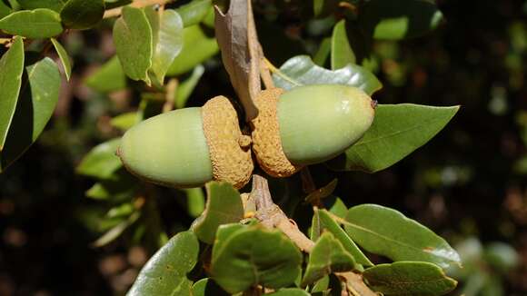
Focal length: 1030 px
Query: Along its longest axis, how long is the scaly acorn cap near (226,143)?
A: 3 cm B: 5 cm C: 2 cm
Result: C: 2 cm
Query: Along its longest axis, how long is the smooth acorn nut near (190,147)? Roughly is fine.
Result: 3 cm
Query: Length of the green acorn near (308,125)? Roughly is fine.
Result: 3 cm
